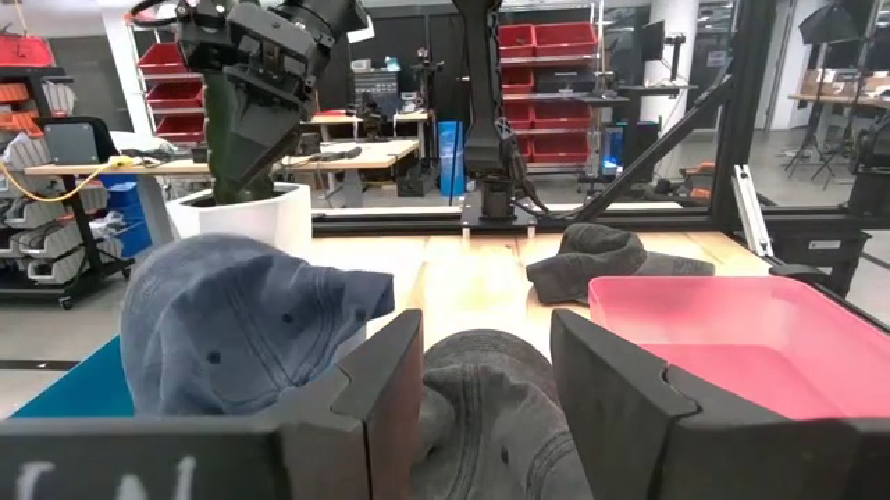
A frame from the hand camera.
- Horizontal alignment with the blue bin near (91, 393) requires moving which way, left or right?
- Left
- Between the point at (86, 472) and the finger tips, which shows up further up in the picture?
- The finger tips
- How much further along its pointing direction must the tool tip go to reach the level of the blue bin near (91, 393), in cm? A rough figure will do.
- 17 cm
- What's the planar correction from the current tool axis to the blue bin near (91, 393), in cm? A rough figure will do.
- Left by 27 cm / down by 15 cm
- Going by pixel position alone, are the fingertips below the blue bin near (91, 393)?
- No
